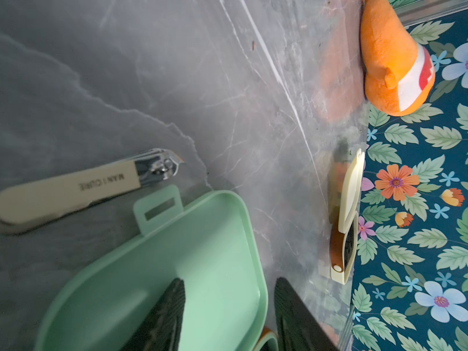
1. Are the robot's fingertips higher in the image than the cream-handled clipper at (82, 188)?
no
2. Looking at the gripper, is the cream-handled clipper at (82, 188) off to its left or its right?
left
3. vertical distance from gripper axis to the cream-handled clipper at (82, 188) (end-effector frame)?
up by 0.053 m
